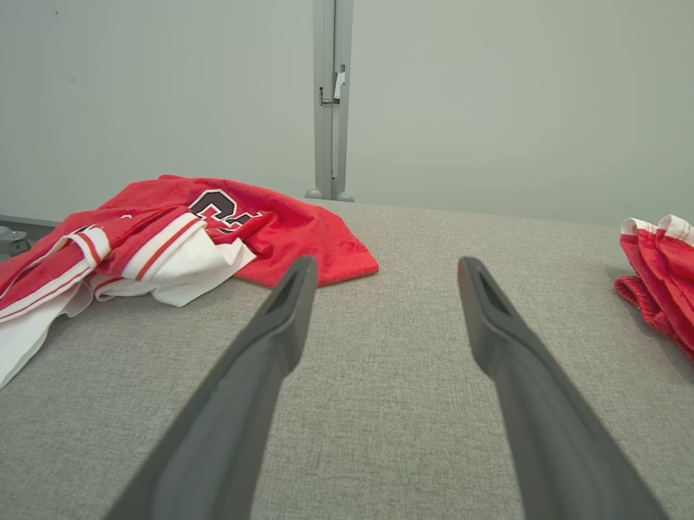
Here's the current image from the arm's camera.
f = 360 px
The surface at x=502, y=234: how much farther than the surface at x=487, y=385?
6.7 in
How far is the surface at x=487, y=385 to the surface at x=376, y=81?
22.9 in
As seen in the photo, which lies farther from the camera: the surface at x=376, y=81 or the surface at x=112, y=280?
The surface at x=376, y=81
